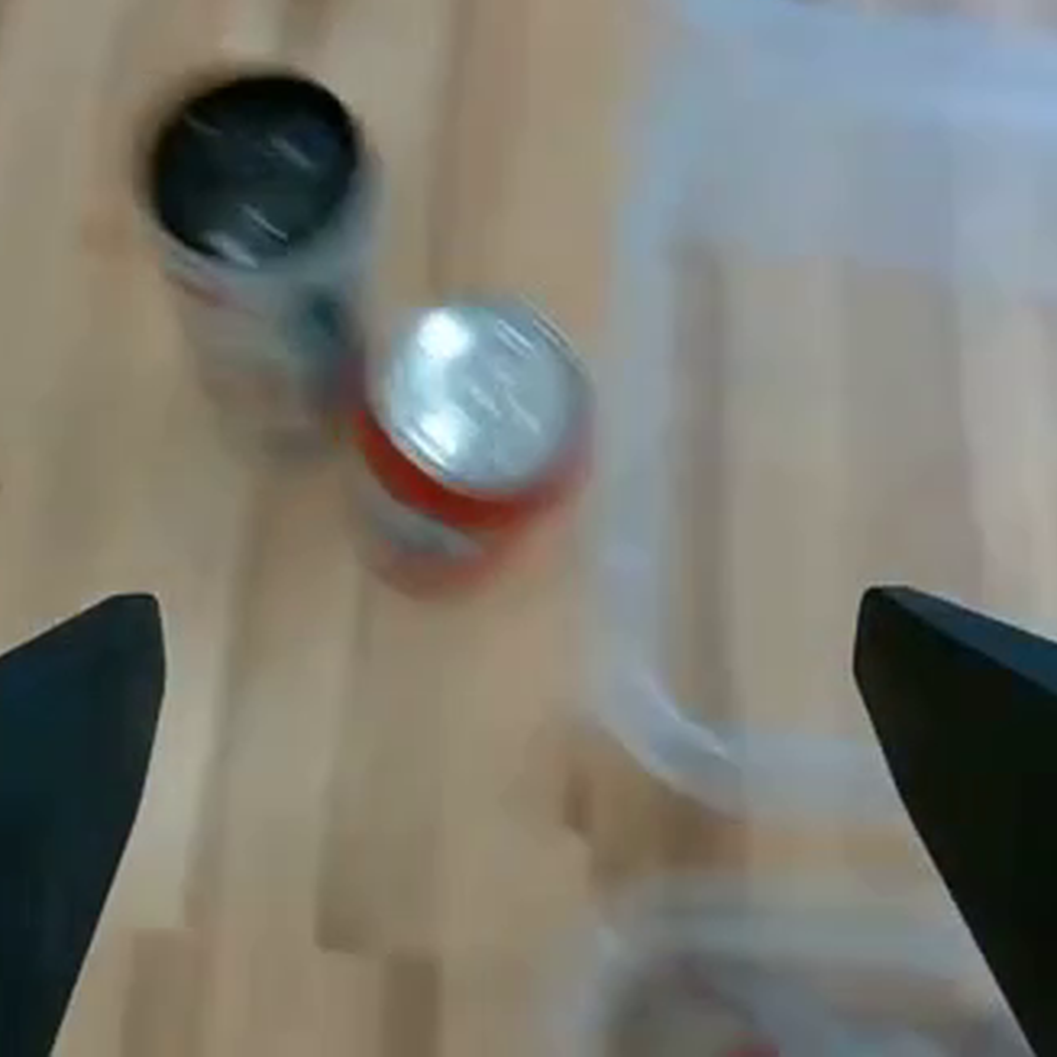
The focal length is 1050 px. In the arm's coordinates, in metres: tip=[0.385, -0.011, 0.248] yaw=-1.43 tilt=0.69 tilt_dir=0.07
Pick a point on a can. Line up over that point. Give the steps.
Can: at (260, 172)
Spot straight below the gripper: (419, 778)
Gap right in the picture ≈ -0.046 m
Gap up in the picture ≈ 0.128 m
Picture right, in the arm's axes = (cos(yaw), sin(yaw)) = (cos(-1.43), sin(-1.43)) = (0.140, -0.990)
Picture up, in the arm's axes = (-sin(yaw), cos(yaw)) = (0.990, 0.140)
Move = gap right · picture right + gap up · picture up = -0.046 · (0.140, -0.990) + 0.128 · (0.990, 0.140) = (0.120, 0.063) m
Target = tip + move = (0.385, -0.011) + (0.120, 0.063) = (0.505, 0.052) m
Length of the move = √(0.120² + 0.063²) = 0.136 m
Lined up before the move (within 0.02 m)? 0.136 ≥ 0.02, so no
